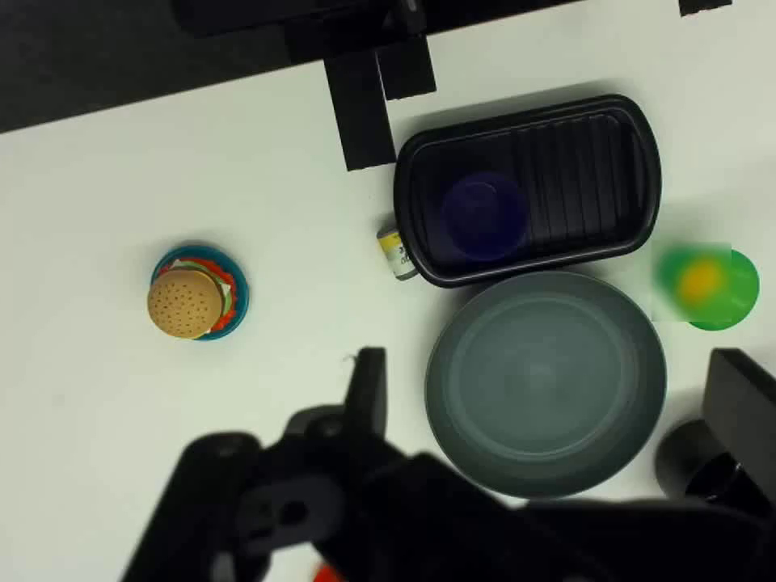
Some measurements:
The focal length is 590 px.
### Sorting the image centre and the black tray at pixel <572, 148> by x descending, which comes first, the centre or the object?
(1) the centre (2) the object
2

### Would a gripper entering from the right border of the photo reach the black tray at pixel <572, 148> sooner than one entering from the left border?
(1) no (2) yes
2

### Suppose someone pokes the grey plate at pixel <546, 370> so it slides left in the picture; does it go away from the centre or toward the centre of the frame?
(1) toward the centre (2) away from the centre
1

